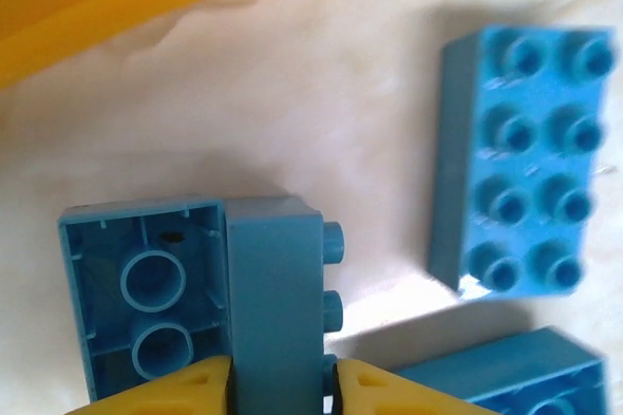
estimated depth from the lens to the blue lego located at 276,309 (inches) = 3.2
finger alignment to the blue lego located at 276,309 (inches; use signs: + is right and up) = -0.1, 0.9
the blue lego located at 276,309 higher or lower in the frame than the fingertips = higher
